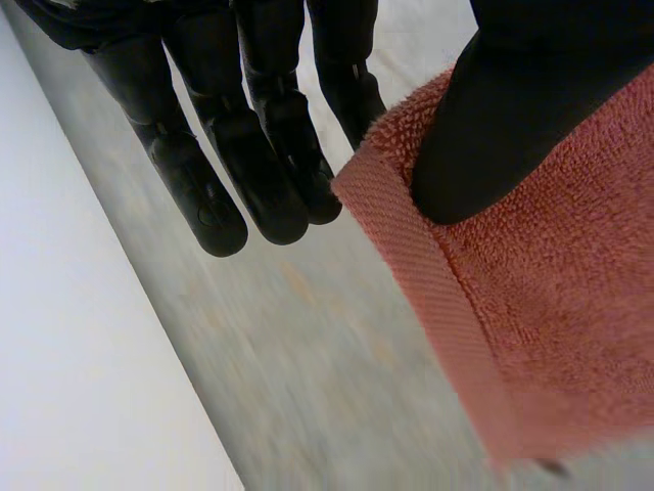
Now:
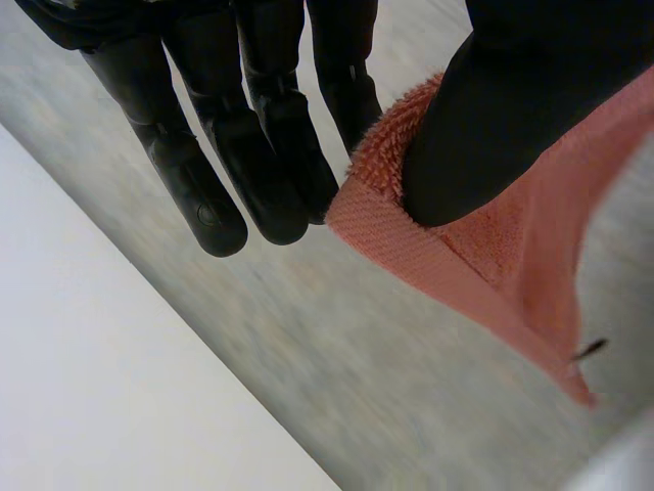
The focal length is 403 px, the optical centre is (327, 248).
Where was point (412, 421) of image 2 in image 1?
out of view
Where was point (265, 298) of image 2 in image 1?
[294, 419]
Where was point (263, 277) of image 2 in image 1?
[296, 397]
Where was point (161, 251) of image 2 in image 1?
[207, 348]
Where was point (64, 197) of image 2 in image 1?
[133, 278]
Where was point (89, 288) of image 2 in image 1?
[134, 374]
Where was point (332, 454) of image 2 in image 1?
out of view
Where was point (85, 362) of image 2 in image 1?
[113, 454]
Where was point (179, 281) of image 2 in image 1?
[216, 382]
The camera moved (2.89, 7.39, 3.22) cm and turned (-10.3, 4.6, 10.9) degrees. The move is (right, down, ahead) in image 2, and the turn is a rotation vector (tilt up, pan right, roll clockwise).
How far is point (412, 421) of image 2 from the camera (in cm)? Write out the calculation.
Same point in image 1: out of view, so can't triangulate
Estimated depth ≈ 50.4 cm
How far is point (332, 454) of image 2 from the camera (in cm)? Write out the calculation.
Same point in image 1: out of view, so can't triangulate
Estimated depth ≈ 52.1 cm
